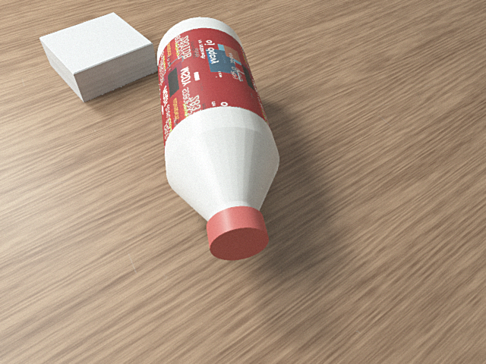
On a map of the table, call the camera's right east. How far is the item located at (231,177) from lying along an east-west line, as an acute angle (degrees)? about 80°
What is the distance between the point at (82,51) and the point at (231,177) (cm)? about 20.0 cm
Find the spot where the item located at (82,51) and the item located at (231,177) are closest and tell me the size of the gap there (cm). about 3.6 cm
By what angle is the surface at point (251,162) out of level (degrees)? about 44°
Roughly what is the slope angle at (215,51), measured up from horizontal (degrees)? about 11°
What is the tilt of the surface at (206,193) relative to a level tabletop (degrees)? about 54°
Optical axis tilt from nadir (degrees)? about 40°
